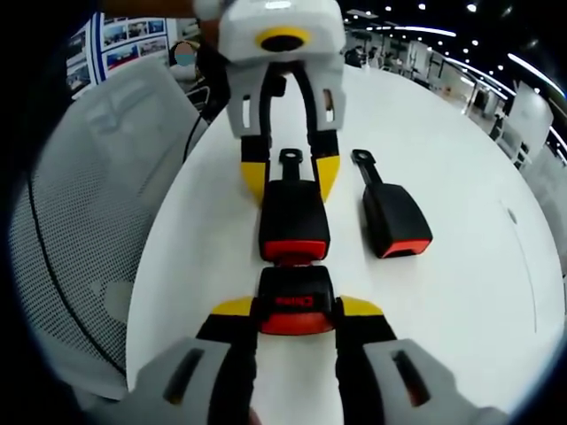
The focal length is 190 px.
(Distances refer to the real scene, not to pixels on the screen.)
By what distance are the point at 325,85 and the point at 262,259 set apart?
0.472 ft

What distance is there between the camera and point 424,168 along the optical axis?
0.733 ft

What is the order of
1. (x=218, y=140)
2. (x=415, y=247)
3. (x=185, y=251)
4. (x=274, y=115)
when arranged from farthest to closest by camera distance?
(x=274, y=115) > (x=218, y=140) > (x=185, y=251) > (x=415, y=247)

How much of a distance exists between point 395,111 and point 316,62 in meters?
0.397

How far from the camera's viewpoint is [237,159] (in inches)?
8.88

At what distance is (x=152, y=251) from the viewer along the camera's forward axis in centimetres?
14.8

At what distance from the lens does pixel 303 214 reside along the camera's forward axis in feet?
0.442

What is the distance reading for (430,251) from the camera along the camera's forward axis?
0.145 metres

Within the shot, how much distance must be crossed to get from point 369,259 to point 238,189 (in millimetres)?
147

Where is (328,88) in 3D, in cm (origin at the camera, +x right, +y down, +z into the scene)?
(3.0, -9.8, 11.8)

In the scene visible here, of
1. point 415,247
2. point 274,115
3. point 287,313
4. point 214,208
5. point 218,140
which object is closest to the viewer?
point 287,313

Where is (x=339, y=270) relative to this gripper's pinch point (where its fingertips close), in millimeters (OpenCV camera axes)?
(35, -19, 14)

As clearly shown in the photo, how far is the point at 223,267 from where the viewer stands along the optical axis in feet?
0.465

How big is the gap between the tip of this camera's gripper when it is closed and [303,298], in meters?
0.026

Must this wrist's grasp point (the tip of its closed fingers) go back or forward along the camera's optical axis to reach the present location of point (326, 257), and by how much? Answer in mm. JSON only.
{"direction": "forward", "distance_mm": 21}

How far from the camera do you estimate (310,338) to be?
4.30 inches

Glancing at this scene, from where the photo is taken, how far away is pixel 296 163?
8.26 inches

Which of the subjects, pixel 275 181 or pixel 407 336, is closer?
pixel 407 336

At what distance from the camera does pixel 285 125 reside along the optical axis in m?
0.283

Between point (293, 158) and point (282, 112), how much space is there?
0.169 meters

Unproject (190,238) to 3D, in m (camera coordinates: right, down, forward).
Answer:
(-0.093, 0.021, 0.158)

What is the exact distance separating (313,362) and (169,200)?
8.47 inches

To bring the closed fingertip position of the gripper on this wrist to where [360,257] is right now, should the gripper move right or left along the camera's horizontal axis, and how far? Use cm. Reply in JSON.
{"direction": "right", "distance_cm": 5.4}

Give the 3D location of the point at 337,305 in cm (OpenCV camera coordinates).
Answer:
(2.8, 5.4, 10.1)

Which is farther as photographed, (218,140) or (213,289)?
(218,140)

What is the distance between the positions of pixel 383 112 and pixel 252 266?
0.431 meters

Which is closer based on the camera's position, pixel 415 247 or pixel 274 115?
pixel 415 247
